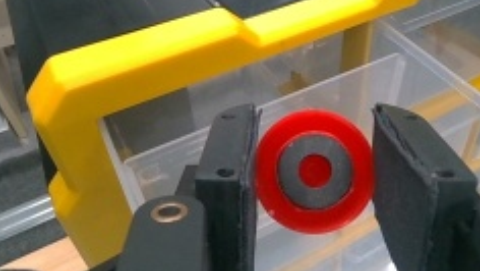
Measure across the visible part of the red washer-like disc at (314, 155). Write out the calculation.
Physical size ≈ 2.5 cm
Opposite edges: (314, 111), (314, 233)
Size in the image = 233 - 111 = 122 px
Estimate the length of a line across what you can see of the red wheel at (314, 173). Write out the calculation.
Physical size ≈ 2.5 cm
Opposite edges: (314, 111), (314, 233)
Size in the image = 233 - 111 = 122 px
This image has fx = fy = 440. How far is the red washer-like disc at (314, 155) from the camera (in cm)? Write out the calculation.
Depth = focal length · physical size / size in the image = 440 · 2.5 / 122 = 9.0 cm
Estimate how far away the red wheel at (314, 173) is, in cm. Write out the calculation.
Depth = focal length · physical size / size in the image = 440 · 2.5 / 122 = 9.0 cm
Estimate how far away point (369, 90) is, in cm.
18.0
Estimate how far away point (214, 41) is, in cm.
14.9
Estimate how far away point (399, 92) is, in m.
0.189
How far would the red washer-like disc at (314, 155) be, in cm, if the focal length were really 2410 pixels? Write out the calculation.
Depth = focal length · physical size / size in the image = 2410 · 2.5 / 122 = 49.4 cm
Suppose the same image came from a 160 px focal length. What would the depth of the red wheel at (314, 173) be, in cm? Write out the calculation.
Depth = focal length · physical size / size in the image = 160 · 2.5 / 122 = 3.3 cm
